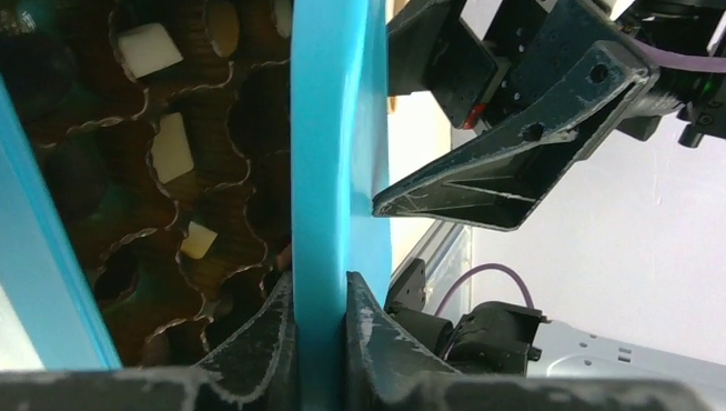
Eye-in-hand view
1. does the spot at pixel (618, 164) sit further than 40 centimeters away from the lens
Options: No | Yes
Yes
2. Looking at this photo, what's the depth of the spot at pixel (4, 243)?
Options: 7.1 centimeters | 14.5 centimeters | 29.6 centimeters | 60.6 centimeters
14.5 centimeters
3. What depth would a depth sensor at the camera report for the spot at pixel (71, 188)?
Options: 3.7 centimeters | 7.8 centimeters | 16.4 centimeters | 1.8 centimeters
16.4 centimeters
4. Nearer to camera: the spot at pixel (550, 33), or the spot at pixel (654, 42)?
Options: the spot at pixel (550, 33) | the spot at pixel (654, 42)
the spot at pixel (550, 33)
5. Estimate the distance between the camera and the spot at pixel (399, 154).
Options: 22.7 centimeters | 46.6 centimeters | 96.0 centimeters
46.6 centimeters
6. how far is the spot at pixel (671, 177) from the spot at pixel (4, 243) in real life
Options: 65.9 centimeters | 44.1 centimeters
65.9 centimeters
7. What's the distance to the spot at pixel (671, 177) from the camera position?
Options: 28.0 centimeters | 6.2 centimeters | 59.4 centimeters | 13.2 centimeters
59.4 centimeters
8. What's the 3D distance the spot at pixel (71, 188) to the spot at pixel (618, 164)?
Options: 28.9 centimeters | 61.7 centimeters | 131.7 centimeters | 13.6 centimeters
61.7 centimeters
